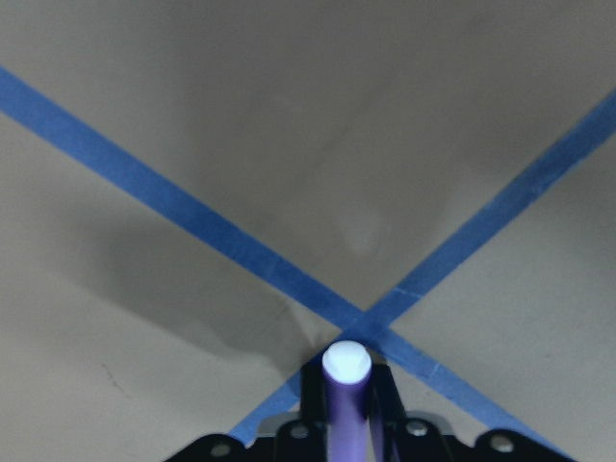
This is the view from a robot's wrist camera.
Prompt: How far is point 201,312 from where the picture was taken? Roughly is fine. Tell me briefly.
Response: It's 14 cm away.

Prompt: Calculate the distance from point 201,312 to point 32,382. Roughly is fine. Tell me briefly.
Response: Best guess: 7 cm.

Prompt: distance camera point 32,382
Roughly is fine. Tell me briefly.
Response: I'd say 15 cm.

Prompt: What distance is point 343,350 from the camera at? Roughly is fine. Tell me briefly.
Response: About 14 cm from the camera.

